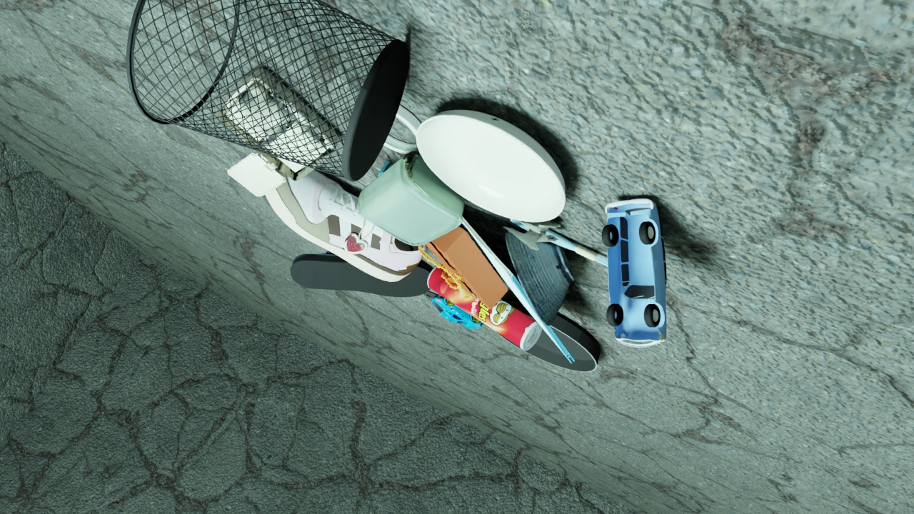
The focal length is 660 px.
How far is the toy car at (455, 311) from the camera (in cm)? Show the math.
Edges: (432, 298), (477, 329)
Physical size across the view ≈ 10.2 cm
Size in the image = √((477 − 432)² + (329 − 298)²) = 55 px
Depth = focal length × physical size ÷ size in the image = 660 × 10.2 ÷ 55 = 122.4 cm
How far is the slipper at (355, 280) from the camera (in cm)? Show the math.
Edges: (290, 267), (427, 281)
Physical size across the view ≈ 26.0 cm
Size in the image = √((427 − 290)² + (281 − 267)²) = 138 px
Depth = focal length × physical size ÷ size in the image = 660 × 26.0 ÷ 138 = 124.3 cm
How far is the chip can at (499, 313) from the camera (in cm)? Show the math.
Edges: (431, 272), (538, 340)
Physical size across the view ≈ 21.5 cm
Size in the image = √((538 − 431)² + (340 − 272)²) = 127 px
Depth = focal length × physical size ÷ size in the image = 660 × 21.5 ÷ 127 = 111.7 cm
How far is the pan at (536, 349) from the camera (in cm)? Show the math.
Edges: (432, 302), (597, 361)
Physical size across the view ≈ 32.4 cm
Size in the image = √((597 − 432)² + (361 − 302)²) = 175 px
Depth = focal length × physical size ÷ size in the image = 660 × 32.4 ÷ 175 = 122.2 cm
